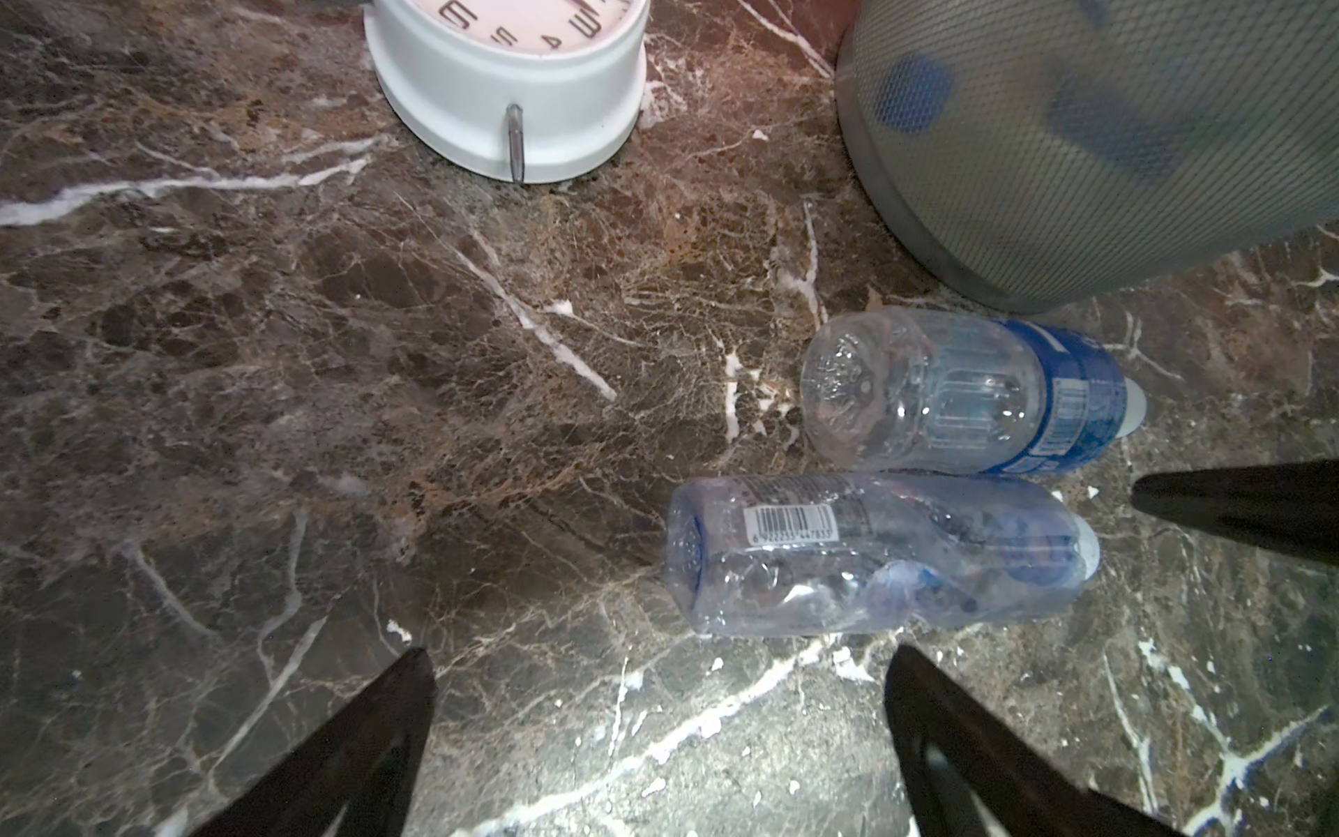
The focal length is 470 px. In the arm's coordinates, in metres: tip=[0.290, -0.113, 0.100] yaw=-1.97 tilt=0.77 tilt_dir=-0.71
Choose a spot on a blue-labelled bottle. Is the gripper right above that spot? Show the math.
Blue-labelled bottle: at (816, 553)
Going straight down, the gripper lands at: (582, 610)
Error right in the picture: about 0.063 m
Error up in the picture: about 0.020 m
Picture right, in the arm's axes = (cos(yaw), sin(yaw)) = (cos(-1.97), sin(-1.97)) = (-0.389, -0.921)
Picture up, in the arm's axes = (-sin(yaw), cos(yaw)) = (0.921, -0.389)
Move = error right * picture right + error up * picture up = 0.063 * (-0.389, -0.921) + 0.020 * (0.921, -0.389) = (-0.006, -0.066) m
Target = tip + move = (0.290, -0.113) + (-0.006, -0.066) = (0.284, -0.179) m
Length of the move = sqrt((-0.006)^2 + (-0.066)^2) = 0.066 m
Lined up (within 0.02 m)? 0.066 >= 0.02, so no
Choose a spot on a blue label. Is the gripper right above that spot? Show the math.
Blue label: at (1085, 381)
Going straight down, the gripper lands at: (582, 610)
Error right in the picture: about 0.184 m
Error up in the picture: about 0.080 m
Picture right, in the arm's axes = (cos(yaw), sin(yaw)) = (cos(-1.97), sin(-1.97)) = (-0.389, -0.921)
Picture up, in the arm's axes = (-sin(yaw), cos(yaw)) = (0.921, -0.389)
Move = error right * picture right + error up * picture up = 0.184 * (-0.389, -0.921) + 0.080 * (0.921, -0.389) = (0.002, -0.201) m
Target = tip + move = (0.290, -0.113) + (0.002, -0.201) = (0.292, -0.314) m
Length of the move = sqrt(0.002^2 + (-0.201)^2) = 0.201 m
Lined up (within 0.02 m)? 0.201 >= 0.02, so no
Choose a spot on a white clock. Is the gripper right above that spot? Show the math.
White clock: at (513, 82)
Going straight down, the gripper lands at: (582, 610)
Error right in the picture: about -0.037 m
Error up in the picture: about 0.166 m
Picture right, in the arm's axes = (cos(yaw), sin(yaw)) = (cos(-1.97), sin(-1.97)) = (-0.389, -0.921)
Picture up, in the arm's axes = (-sin(yaw), cos(yaw)) = (0.921, -0.389)
Move = error right * picture right + error up * picture up = -0.037 * (-0.389, -0.921) + 0.166 * (0.921, -0.389) = (0.167, -0.030) m
Target = tip + move = (0.290, -0.113) + (0.167, -0.030) = (0.457, -0.143) m
Length of the move = sqrt(0.167^2 + (-0.030)^2) = 0.170 m
Lined up (within 0.02 m)? 0.170 >= 0.02, so no
